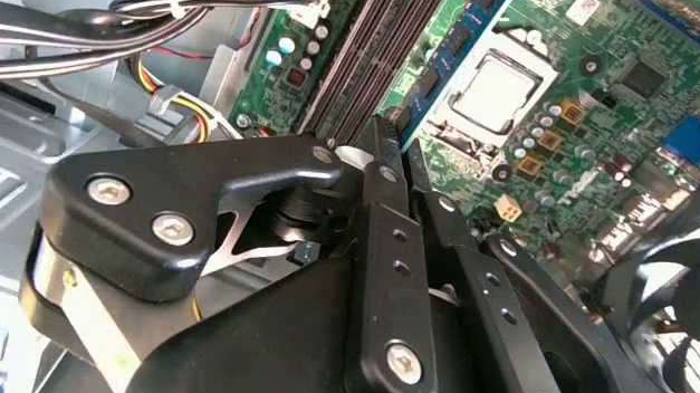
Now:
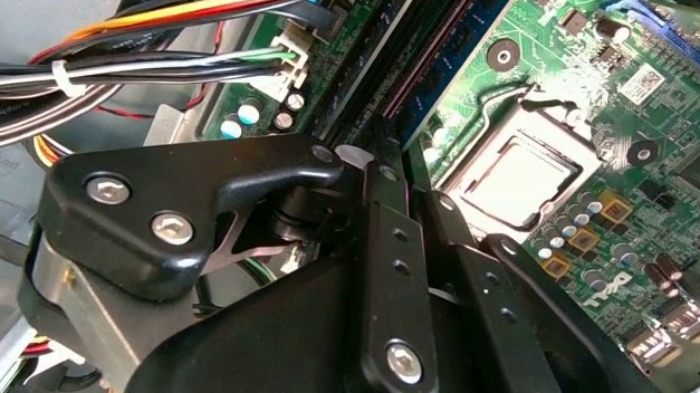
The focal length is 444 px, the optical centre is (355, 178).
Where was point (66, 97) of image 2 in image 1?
[172, 18]
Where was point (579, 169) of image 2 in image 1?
[541, 80]
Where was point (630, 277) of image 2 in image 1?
[593, 176]
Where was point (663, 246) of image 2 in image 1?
[617, 146]
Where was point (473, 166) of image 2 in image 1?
[458, 81]
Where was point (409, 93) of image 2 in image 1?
[404, 25]
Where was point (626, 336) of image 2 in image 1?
[596, 231]
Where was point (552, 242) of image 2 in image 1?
[524, 143]
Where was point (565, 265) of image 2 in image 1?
[537, 163]
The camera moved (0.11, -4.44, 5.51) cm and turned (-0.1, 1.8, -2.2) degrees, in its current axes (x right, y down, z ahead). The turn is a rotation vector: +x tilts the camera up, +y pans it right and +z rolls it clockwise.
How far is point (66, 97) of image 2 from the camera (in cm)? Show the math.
Same point in image 1: (172, 18)
Lens distortion: small
Without the rotation = (172, 18) rotated by (0.1, -1.8, 2.2) degrees = (162, 8)
Shift in x = 162 - 66 = 96 px
Pixels from centre = 162 - 355 = -193 px
Depth = (focal length * move right - pixels from centre * move ahead) / shift = (444 * 0.11 - (-193) * 5.51) / 96 = (48.84 - (-1063.43)) / 96 = 1112.27 / 96 = 11.6 cm
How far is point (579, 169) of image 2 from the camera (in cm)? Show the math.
Same point in image 1: (541, 80)
Lens distortion: small
Without the rotation = (541, 80) rotated by (0.1, -1.8, 2.2) degrees = (528, 87)
Shift in y = 87 - 169 = -82 px
Pixels from centre = 87 - 178 = -91 px
Depth = (focal length * move down - pixels from centre * move ahead) / shift = (444 * (-4.44) - (-91) * 5.51) / (-82) = (-1971.36 - (-501.41)) / (-82) = -1469.95 / (-82) = 17.9 cm
